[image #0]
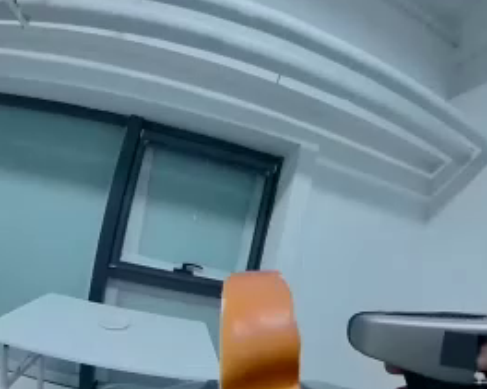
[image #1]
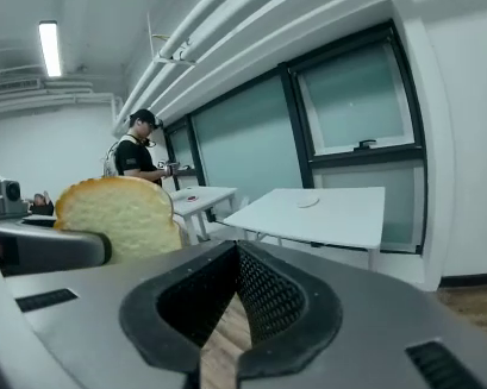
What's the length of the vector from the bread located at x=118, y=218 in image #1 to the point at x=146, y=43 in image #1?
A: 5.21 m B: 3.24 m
B
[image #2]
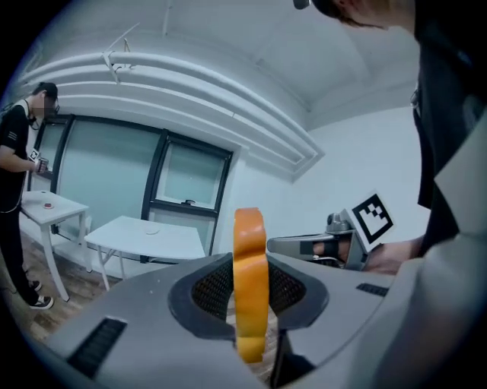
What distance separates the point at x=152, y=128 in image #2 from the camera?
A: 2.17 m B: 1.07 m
B
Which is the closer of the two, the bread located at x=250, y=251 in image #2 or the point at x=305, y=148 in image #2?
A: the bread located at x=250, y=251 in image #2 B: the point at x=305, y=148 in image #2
A
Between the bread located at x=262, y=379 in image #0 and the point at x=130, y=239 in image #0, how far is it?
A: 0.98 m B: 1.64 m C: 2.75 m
B
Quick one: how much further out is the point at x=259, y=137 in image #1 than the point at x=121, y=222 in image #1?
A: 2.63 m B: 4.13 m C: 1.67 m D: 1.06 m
C
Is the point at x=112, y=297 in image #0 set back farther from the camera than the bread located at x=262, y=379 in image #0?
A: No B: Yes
B
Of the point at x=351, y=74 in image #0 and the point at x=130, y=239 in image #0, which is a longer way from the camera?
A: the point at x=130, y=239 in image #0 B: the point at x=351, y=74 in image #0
A
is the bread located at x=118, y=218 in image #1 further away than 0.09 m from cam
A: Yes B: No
A
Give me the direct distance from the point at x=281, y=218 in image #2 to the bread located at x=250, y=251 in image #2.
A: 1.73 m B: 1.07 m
A
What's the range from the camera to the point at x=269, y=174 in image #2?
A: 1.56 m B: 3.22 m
A
